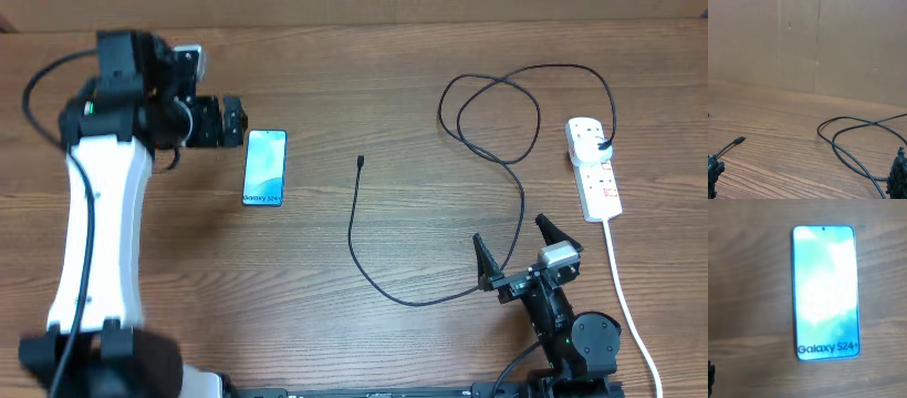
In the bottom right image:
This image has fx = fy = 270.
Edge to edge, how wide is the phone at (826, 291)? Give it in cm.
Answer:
7.7cm.
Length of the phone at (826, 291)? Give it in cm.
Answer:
15.8cm.
